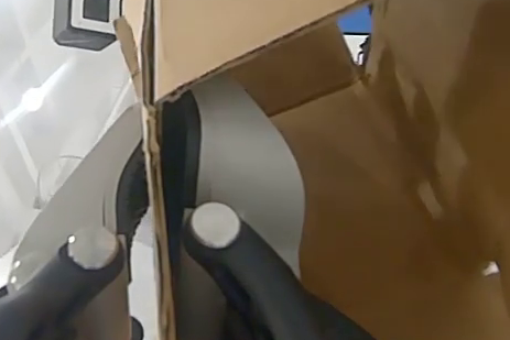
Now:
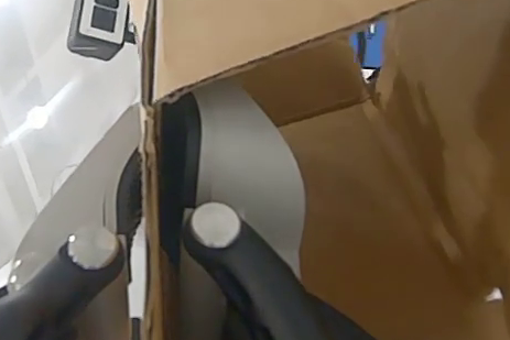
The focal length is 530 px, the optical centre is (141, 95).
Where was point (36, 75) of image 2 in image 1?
[29, 56]
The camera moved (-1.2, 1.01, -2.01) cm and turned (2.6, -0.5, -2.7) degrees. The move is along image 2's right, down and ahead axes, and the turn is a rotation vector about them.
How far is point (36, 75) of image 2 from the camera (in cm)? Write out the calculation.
In image 1: (29, 56)
Lens distortion: small
With the camera's turn undone = (29, 56) rotated by (-2.6, 0.5, 2.7) degrees = (35, 75)
Shift in x = 35 − 36 = -1 px, too small to triangulate
Estimated depth ≈ 475.2 cm
